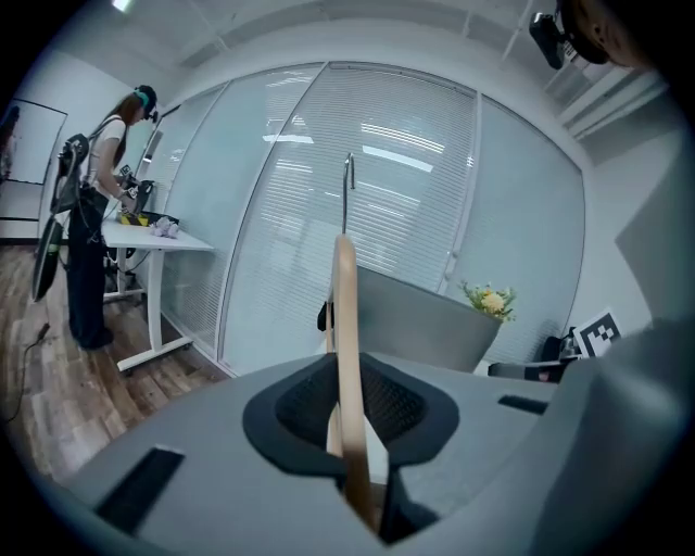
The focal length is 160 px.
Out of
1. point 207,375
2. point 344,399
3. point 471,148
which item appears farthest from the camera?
point 207,375

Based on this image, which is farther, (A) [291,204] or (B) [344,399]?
(A) [291,204]

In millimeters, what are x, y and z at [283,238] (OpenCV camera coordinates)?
(-321, -185, 795)

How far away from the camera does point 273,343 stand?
0.83 meters

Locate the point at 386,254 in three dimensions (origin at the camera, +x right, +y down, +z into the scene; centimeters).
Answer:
(17.8, -9.2, 73.5)

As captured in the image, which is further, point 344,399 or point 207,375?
point 207,375

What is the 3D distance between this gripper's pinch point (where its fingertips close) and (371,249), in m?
0.66

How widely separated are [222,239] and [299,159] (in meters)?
0.65

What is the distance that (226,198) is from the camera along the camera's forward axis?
833 millimetres

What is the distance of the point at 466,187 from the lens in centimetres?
65.7

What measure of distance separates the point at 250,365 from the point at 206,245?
0.80 metres

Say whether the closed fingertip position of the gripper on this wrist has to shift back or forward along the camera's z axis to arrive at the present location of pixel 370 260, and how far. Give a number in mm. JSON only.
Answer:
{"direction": "forward", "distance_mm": 636}

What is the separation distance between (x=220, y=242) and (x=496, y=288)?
156.0 cm

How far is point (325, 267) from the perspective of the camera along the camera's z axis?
775mm

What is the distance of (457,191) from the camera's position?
66.7cm

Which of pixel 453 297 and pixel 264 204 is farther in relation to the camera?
pixel 264 204

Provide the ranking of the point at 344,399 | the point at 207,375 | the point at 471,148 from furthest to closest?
the point at 207,375
the point at 471,148
the point at 344,399

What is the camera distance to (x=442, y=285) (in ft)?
2.25

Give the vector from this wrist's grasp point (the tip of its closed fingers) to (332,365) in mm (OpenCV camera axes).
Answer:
(-17, 2, -18)

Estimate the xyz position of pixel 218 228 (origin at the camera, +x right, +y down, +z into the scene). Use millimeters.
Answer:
(-795, -286, 849)

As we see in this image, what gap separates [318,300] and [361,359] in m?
0.71

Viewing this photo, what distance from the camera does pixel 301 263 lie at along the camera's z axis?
78.9cm

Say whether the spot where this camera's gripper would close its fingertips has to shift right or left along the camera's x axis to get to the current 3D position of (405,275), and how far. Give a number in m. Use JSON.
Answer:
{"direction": "right", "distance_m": 0.261}

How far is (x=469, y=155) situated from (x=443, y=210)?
1.270ft

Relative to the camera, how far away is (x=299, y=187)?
0.77 meters

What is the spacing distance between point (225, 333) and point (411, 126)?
1658 mm

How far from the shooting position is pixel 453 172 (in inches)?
26.13
